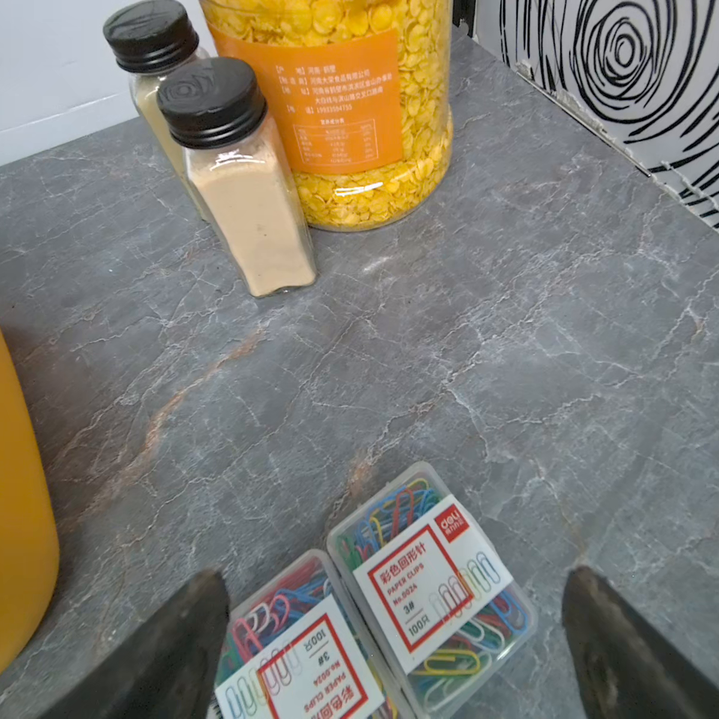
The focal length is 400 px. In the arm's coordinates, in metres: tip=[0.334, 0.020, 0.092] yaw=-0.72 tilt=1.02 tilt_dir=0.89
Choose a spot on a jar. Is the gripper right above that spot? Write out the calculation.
Jar: pixel (349, 61)
Spot straight below the gripper: (409, 602)
Offset right in the image ≈ -0.021 m
Offset up in the image ≈ 0.195 m
Image right, in the arm's axes = (cos(yaw), sin(yaw)) = (cos(-0.72), sin(-0.72)) = (0.752, -0.659)
Image up, in the arm's axes = (-sin(yaw), cos(yaw)) = (0.659, 0.752)
Move = offset right × image right + offset up × image up = -0.021 × (0.752, -0.659) + 0.195 × (0.659, 0.752) = (0.113, 0.160) m
New position = tip + move = (0.334, 0.020) + (0.113, 0.160) = (0.447, 0.180) m
Length of the move = √(0.113² + 0.160²) = 0.196 m
Lined up (within 0.02 m)? 0.196 ≥ 0.02, so no
